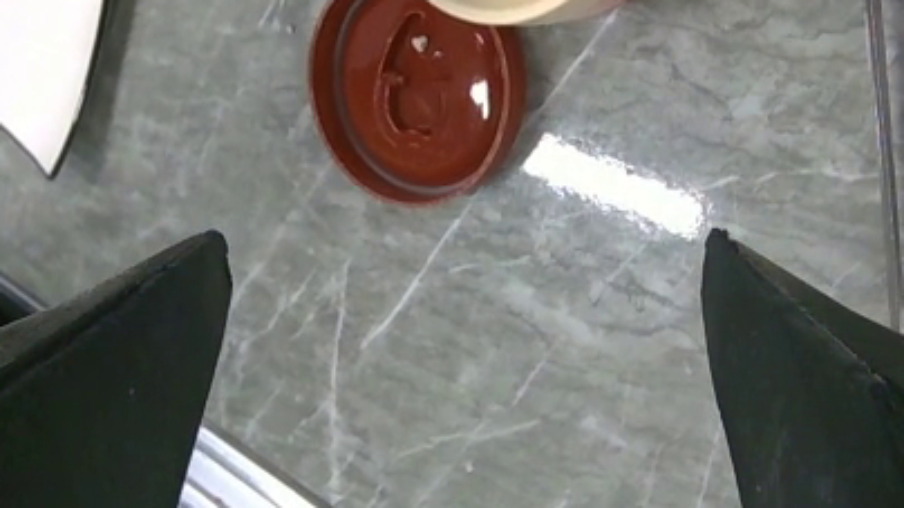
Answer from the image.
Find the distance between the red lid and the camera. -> 16.8 inches
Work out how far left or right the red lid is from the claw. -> left 1.3 inches
